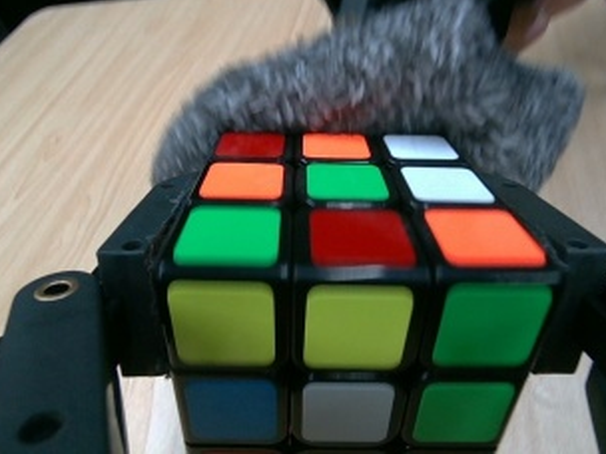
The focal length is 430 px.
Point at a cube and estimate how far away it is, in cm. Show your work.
Location: (357, 295)
Edges: (160, 292), (561, 292)
Span in pixels = 561 - 160 = 401 px
Physical span ≈ 6.1 cm
Distance from the camera = focal length · physical span / span in pixels = 430 · 6.1 / 401 = 6.5 cm
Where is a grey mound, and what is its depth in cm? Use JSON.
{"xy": [381, 86], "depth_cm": 11.1}
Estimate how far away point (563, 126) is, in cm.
13.5
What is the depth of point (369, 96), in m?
0.112
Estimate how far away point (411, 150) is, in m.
0.099
